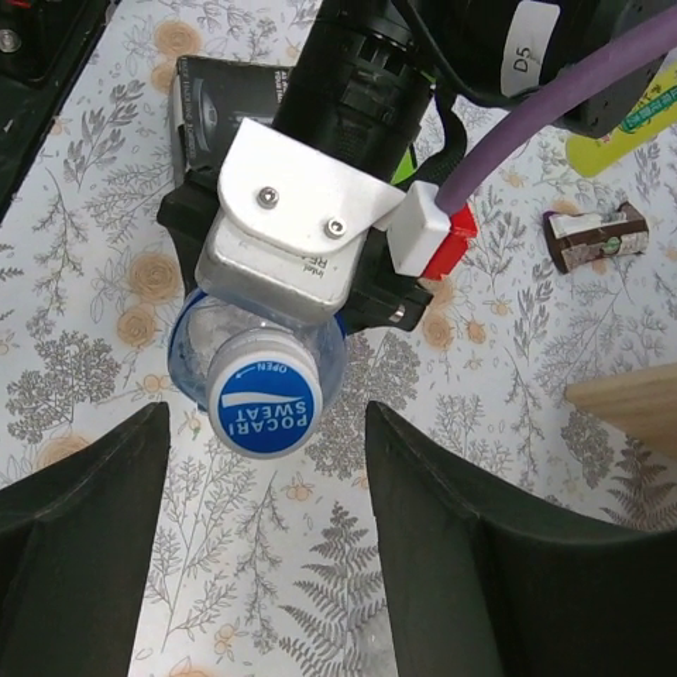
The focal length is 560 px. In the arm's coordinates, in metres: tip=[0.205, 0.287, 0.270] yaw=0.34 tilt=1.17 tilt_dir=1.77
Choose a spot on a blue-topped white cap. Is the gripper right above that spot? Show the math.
Blue-topped white cap: pixel (265, 405)
Going straight down, the gripper lands at: (266, 415)
Offset right in the picture ~ -0.003 m
Offset up in the picture ~ 0.001 m
Picture right, in the arm's axes = (cos(yaw), sin(yaw)) = (cos(0.34), sin(0.34)) = (0.943, 0.333)
Picture up, in the arm's axes = (-sin(yaw), cos(yaw)) = (-0.333, 0.943)
Move = offset right * picture right + offset up * picture up = -0.003 * (0.943, 0.333) + 0.001 * (-0.333, 0.943) = (-0.003, 0.000) m
Goal = tip + move = (0.205, 0.287) + (-0.003, 0.000) = (0.202, 0.287) m
Distance to move = sqrt((-0.003)**2 + 0.000**2) = 0.003 m
Lined up (within 0.02 m)? 0.003 < 0.02, so yes
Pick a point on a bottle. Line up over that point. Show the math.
Bottle: pixel (263, 377)
Going straight down, the gripper lands at: (266, 415)
Offset right in the picture ~ -0.005 m
Offset up in the picture ~ 0.008 m
Picture right, in the arm's axes = (cos(yaw), sin(yaw)) = (cos(0.34), sin(0.34)) = (0.943, 0.333)
Picture up, in the arm's axes = (-sin(yaw), cos(yaw)) = (-0.333, 0.943)
Move = offset right * picture right + offset up * picture up = -0.005 * (0.943, 0.333) + 0.008 * (-0.333, 0.943) = (-0.007, 0.006) m
Goal = tip + move = (0.205, 0.287) + (-0.007, 0.006) = (0.198, 0.293) m
Distance to move = sqrt((-0.007)**2 + 0.006**2) = 0.009 m
Lined up before the move (within 0.02 m)? 0.009 < 0.02, so yes
